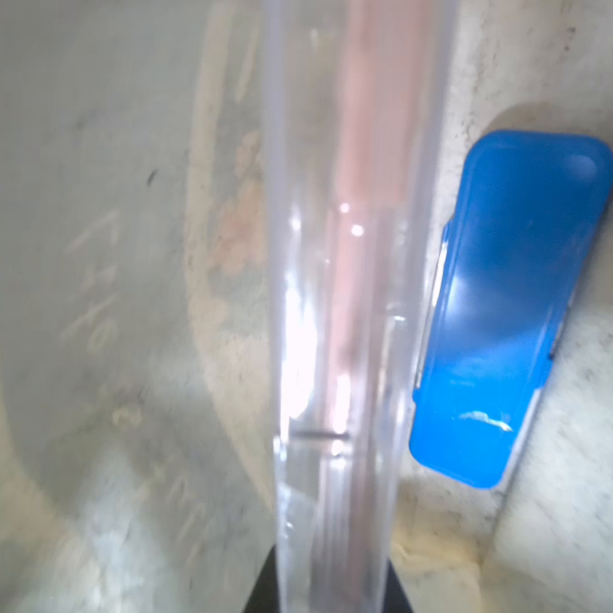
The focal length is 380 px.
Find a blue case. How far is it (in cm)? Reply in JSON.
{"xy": [536, 179], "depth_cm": 14.0}
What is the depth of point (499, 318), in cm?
16.2
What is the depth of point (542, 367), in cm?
16.3
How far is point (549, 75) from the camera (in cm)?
13.2
